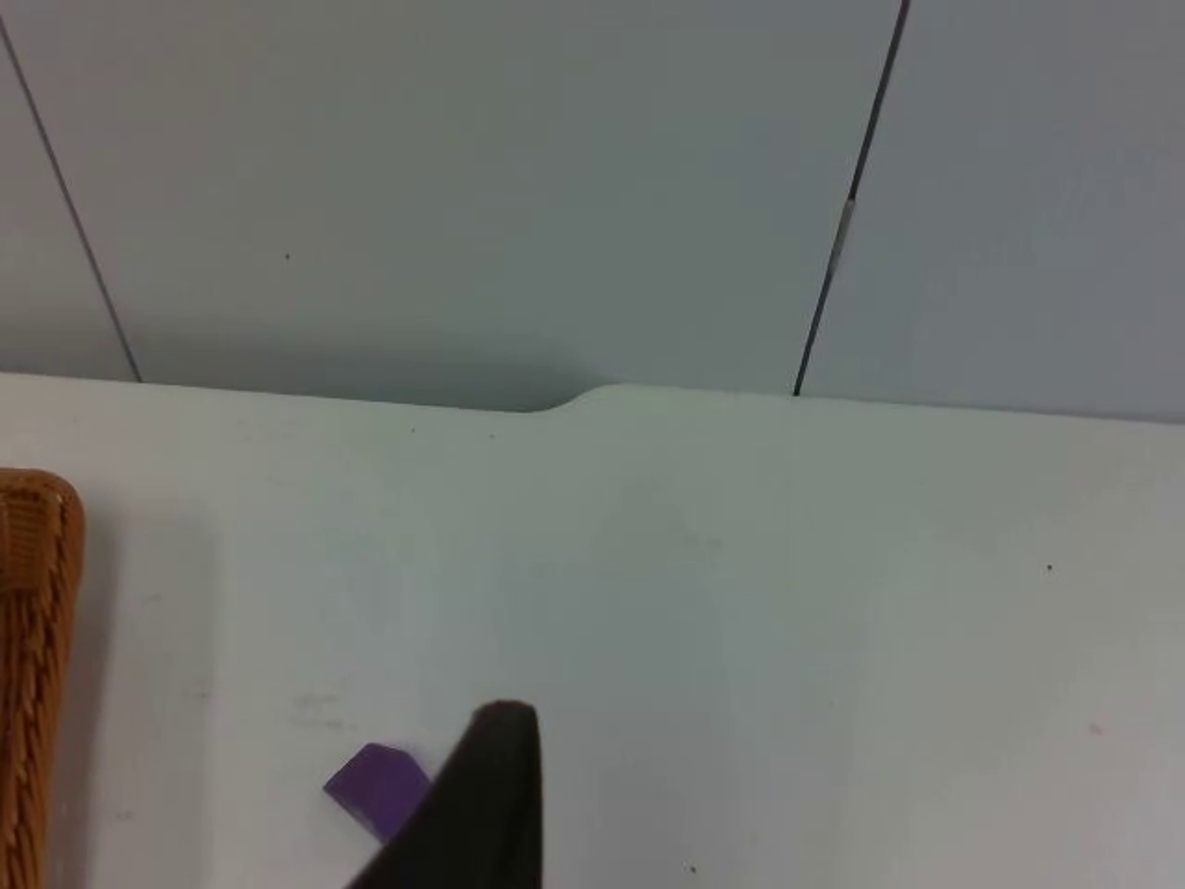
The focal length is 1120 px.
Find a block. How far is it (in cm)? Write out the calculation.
Pixel: (378, 788)
Opposite edges: (354, 816), (409, 753)
Apparent span = √((409 - 354)² + (816 - 753)²) = 84 px
True span ≈ 3.5 cm
Depth = focal length × true span / apparent span = 1120 × 3.5 / 84 = 46.7 cm
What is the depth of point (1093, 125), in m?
0.517
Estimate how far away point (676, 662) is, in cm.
56.2
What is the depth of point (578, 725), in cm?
53.7
